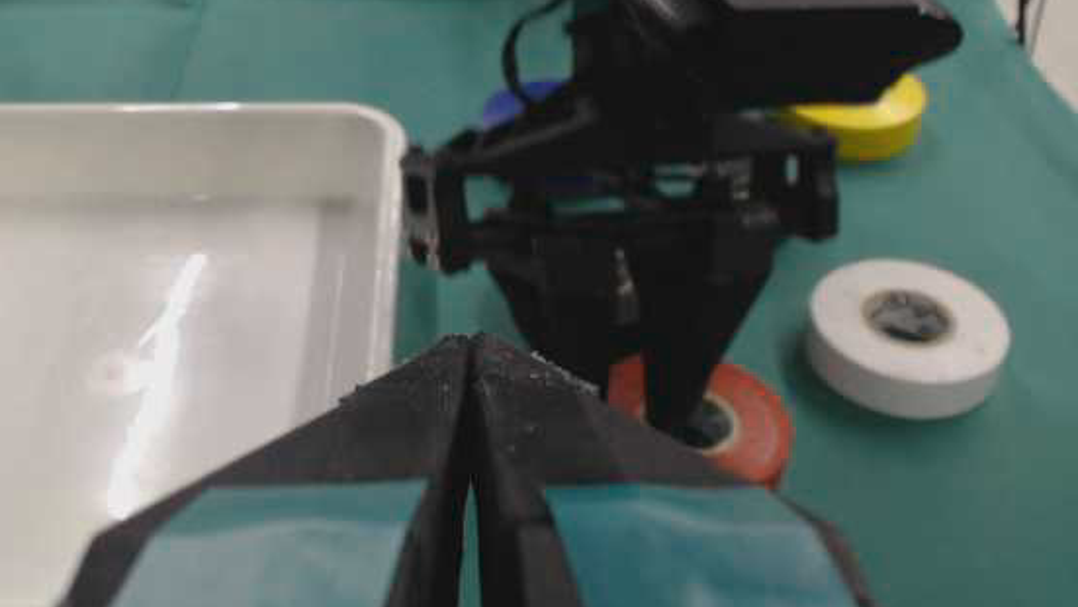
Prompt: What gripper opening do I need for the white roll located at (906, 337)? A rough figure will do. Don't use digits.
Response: seven centimetres

